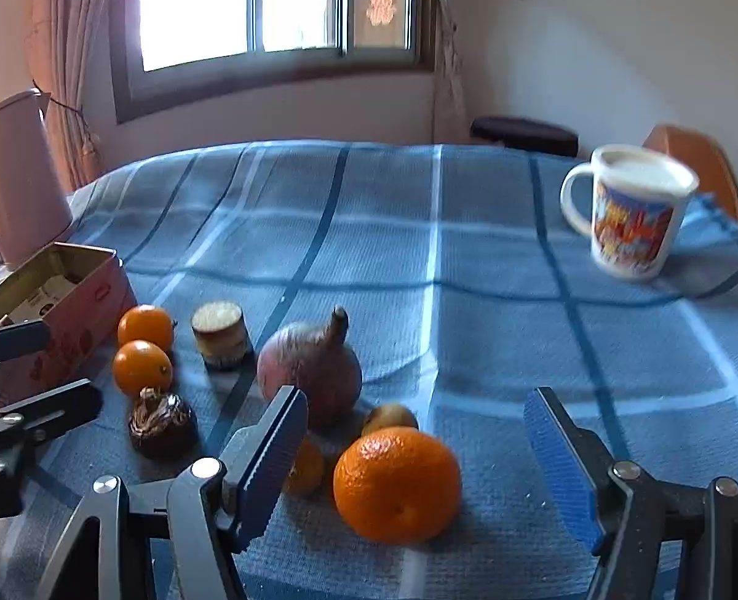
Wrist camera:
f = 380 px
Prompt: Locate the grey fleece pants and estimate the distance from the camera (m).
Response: I can't tell, because I don't see any grey fleece pants.

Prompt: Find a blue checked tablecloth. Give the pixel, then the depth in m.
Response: [472, 269], 0.28m

